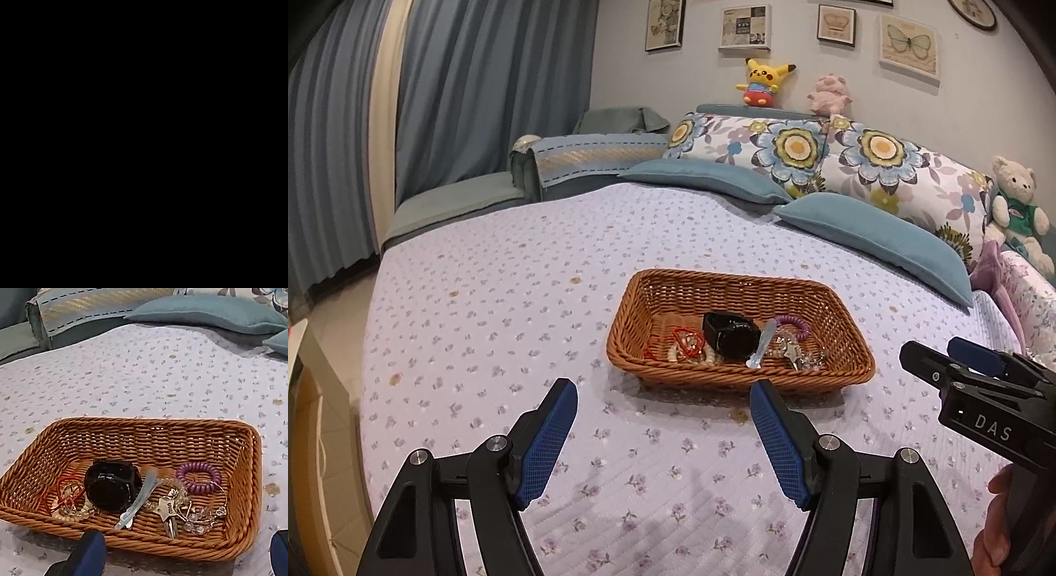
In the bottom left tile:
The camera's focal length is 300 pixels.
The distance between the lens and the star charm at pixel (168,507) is eleven inches.
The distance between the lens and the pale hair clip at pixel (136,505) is twelve inches.
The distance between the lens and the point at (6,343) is fifty-seven inches.
